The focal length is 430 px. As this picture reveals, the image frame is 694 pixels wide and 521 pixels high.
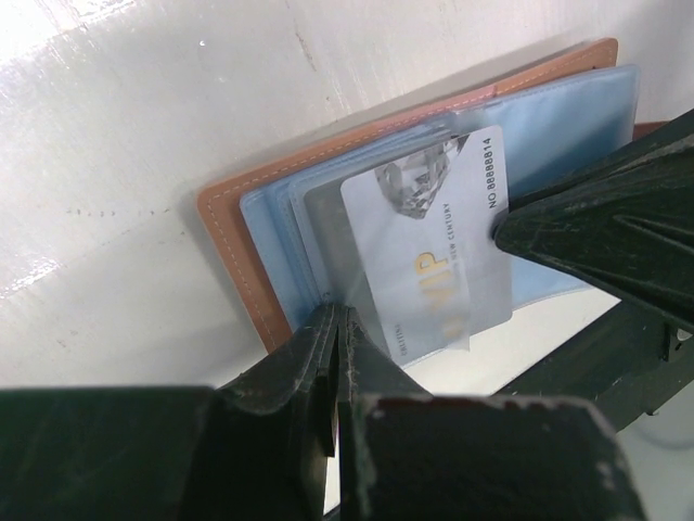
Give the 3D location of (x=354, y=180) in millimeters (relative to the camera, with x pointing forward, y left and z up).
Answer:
(129, -1, 23)

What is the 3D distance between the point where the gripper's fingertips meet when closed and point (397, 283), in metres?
0.023

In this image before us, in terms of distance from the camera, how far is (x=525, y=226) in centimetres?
14.0

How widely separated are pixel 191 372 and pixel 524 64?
160 millimetres

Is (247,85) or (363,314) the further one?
(363,314)

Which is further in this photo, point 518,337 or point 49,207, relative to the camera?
point 518,337

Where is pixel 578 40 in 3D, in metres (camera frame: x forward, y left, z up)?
(0.154, -0.084, 0.079)

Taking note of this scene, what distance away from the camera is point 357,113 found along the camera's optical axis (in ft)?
0.434

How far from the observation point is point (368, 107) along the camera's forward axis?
0.133m

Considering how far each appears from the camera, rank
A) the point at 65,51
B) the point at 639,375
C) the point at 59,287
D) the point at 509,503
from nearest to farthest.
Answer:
the point at 509,503 < the point at 65,51 < the point at 59,287 < the point at 639,375

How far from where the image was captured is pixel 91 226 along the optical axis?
11.6cm

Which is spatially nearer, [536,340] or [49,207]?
[49,207]

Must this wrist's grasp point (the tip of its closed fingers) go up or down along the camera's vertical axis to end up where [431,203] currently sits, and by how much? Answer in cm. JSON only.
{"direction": "up", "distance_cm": 3.4}

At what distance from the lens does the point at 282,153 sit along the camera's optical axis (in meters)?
0.128

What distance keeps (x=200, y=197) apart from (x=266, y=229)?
0.070ft

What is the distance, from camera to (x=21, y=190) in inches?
4.19

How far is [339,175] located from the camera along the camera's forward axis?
12.8 cm

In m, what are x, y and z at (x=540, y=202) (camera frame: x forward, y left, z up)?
(0.138, -0.063, 0.018)

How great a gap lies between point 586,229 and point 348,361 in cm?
9.1

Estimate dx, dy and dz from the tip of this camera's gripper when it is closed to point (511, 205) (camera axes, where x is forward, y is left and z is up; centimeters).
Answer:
(0.2, -6.3, 3.5)

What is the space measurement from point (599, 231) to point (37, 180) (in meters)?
0.160

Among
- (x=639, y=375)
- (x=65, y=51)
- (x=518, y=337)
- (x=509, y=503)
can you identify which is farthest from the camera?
(x=639, y=375)

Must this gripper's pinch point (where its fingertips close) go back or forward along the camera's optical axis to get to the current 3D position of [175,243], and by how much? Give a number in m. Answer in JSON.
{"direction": "back", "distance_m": 0.023}

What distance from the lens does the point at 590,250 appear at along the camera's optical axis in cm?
13.6

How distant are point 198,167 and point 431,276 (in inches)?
3.47

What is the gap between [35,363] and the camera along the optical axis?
125 mm

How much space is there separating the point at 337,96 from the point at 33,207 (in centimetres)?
8.9
